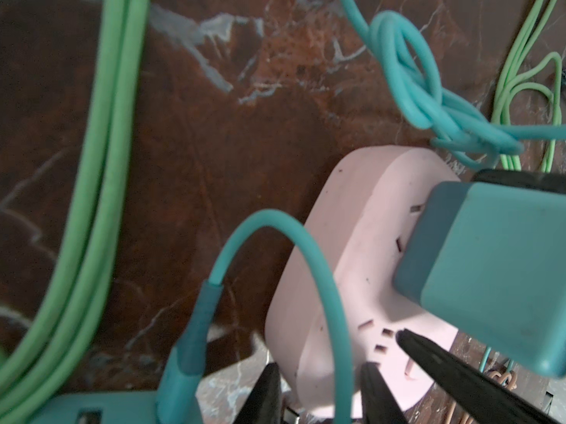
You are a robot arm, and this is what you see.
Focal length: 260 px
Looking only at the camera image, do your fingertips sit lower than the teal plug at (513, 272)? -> Yes.
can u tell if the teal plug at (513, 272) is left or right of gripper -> Right.
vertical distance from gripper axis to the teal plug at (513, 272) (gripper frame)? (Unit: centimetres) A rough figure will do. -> Up by 5 cm.
